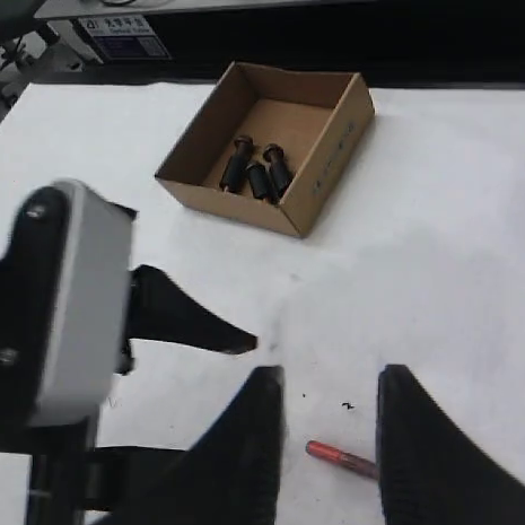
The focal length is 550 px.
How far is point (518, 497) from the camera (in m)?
0.071
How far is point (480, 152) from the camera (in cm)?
46.6
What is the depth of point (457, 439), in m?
0.085
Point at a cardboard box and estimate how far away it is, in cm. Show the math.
Position in the image: (332, 152)
Edges: (224, 217), (307, 72)
Size in the image = √((307 − 224)² + (217 − 72)²) = 167 px
Real size ≈ 15.9 cm
Depth = focal length × real size ÷ size in the image = 550 × 15.9 ÷ 167 = 52.4 cm
